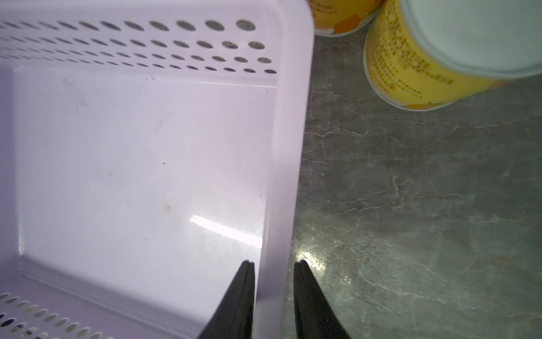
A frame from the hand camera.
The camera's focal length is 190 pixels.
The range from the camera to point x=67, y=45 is 5.4 inches.
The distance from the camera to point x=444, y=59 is 2.9 inches.
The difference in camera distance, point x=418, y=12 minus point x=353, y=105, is -2.5 inches.
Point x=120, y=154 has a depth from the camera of 6.9 inches.
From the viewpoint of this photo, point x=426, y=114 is 5.0 inches away.
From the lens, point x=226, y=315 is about 2.4 inches away.
